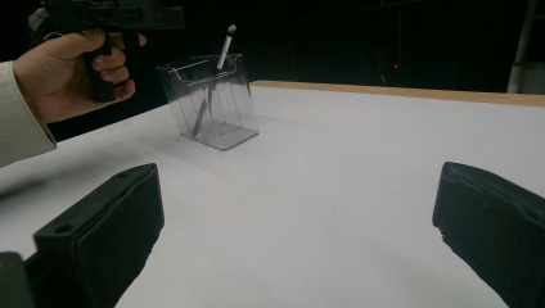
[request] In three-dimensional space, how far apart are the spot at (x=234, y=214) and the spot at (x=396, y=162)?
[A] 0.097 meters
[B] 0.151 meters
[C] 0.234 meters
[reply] B
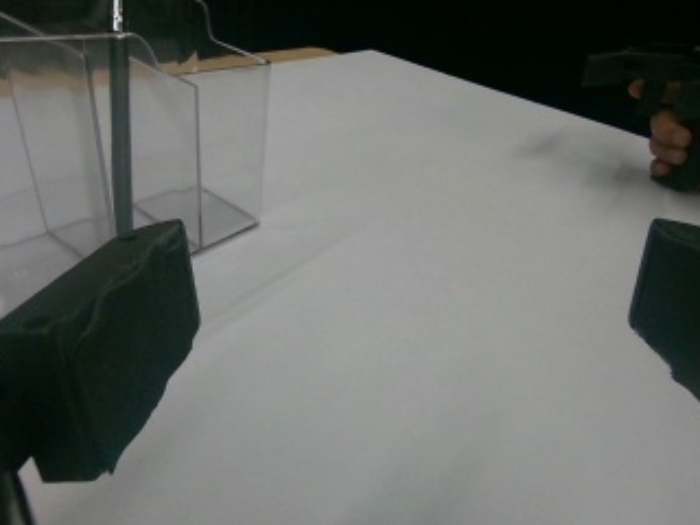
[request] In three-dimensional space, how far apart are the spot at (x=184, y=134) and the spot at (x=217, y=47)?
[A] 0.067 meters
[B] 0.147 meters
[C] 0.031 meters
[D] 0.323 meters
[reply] A
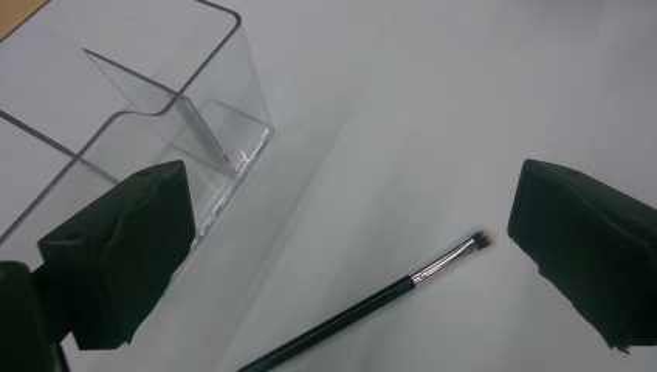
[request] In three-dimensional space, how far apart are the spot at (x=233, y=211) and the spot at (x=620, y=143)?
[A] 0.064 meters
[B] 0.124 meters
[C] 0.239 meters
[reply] C
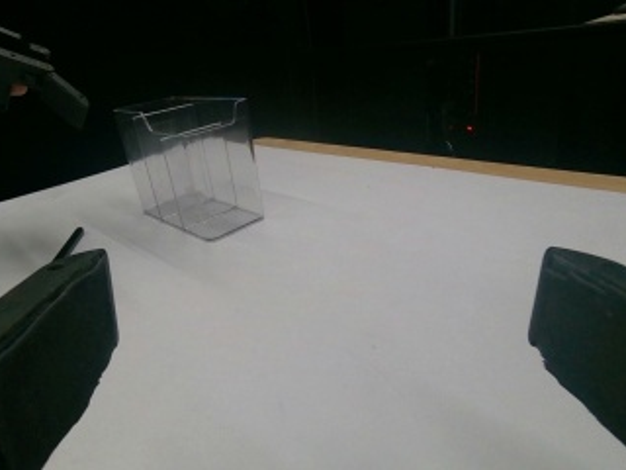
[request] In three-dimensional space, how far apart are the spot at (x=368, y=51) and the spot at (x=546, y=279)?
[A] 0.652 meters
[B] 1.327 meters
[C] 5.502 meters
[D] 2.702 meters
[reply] B
